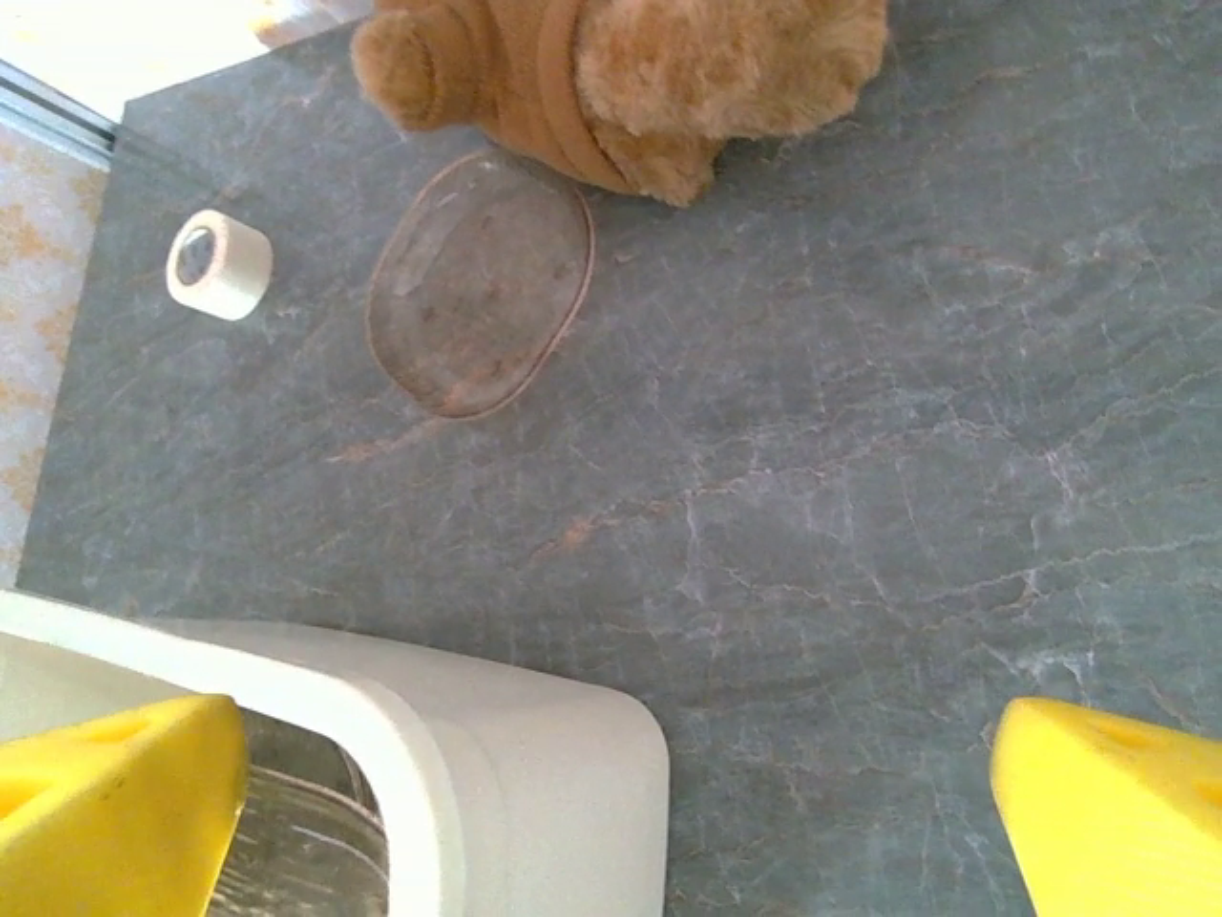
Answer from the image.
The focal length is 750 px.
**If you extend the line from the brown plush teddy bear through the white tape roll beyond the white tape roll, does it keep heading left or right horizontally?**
left

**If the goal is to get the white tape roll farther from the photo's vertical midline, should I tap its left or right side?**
right

